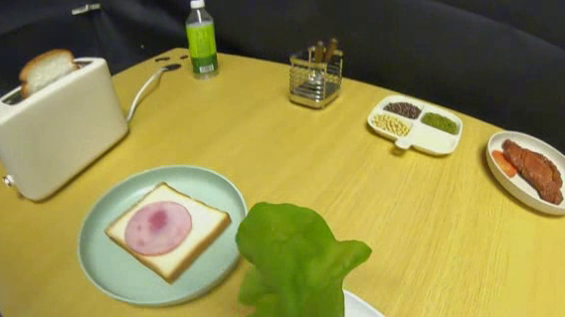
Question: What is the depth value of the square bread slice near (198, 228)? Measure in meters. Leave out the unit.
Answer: 0.336

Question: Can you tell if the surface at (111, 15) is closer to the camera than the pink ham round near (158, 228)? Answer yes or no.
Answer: no

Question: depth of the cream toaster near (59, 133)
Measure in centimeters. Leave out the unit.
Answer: 39.7

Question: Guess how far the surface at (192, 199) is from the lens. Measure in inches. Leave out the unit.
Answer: 14.6

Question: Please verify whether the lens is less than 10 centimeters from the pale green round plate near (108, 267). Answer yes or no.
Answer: no

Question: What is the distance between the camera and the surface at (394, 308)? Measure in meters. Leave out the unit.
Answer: 0.278

